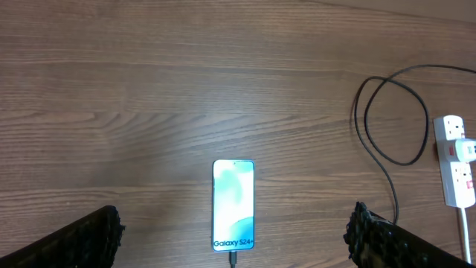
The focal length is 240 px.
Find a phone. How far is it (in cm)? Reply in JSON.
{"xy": [234, 205], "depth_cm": 43.3}
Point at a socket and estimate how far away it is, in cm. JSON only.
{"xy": [454, 167], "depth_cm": 53.7}
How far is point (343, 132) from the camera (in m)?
0.511
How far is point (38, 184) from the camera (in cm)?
37.3
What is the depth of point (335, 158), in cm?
49.9
